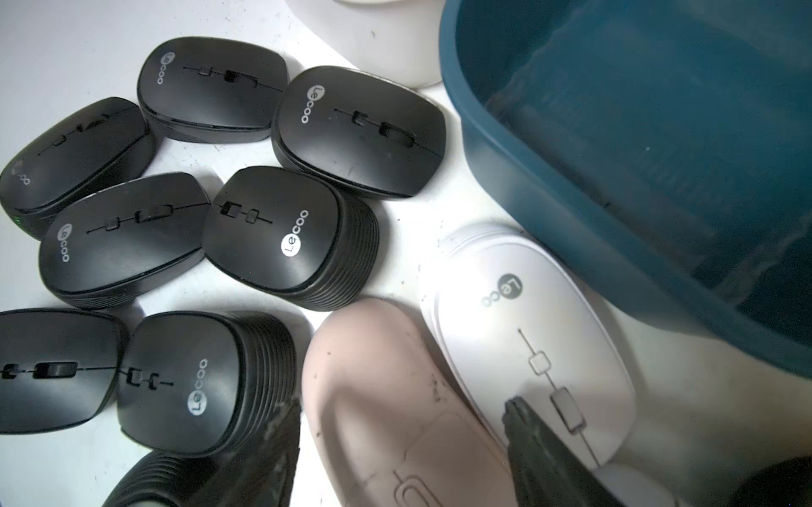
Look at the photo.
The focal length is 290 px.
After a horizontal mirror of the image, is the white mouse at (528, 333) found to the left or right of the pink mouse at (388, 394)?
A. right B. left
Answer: B. left
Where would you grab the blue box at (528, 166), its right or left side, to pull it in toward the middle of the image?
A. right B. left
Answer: B. left
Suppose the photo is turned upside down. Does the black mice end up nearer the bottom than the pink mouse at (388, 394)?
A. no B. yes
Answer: B. yes
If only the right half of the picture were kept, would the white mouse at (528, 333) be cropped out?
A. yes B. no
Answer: B. no
